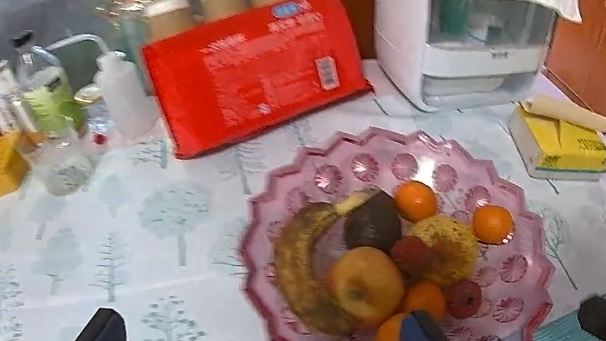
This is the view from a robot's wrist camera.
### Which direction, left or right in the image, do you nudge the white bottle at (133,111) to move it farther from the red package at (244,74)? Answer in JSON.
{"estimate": "left"}

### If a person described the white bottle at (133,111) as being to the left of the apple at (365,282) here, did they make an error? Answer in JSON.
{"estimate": "no"}

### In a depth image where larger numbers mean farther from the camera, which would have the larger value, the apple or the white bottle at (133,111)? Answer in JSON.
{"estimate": "the white bottle"}

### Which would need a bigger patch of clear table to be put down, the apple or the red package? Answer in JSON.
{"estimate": "the red package"}

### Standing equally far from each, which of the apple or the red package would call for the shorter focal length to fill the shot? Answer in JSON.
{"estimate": "the red package"}

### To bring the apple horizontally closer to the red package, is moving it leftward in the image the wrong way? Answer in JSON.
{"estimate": "no"}

